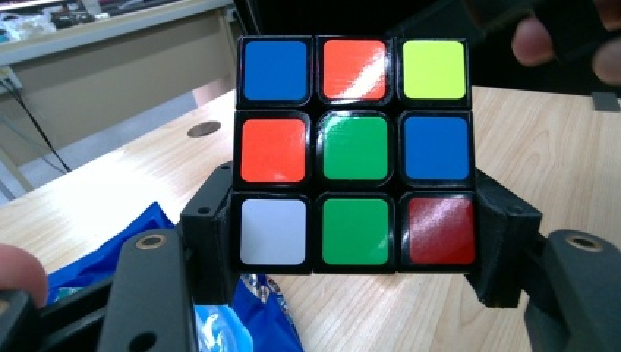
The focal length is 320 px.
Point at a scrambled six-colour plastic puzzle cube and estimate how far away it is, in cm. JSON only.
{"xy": [352, 203], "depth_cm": 8.0}
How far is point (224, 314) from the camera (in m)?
0.195
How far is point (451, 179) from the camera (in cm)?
8.1
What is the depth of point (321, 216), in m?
0.080
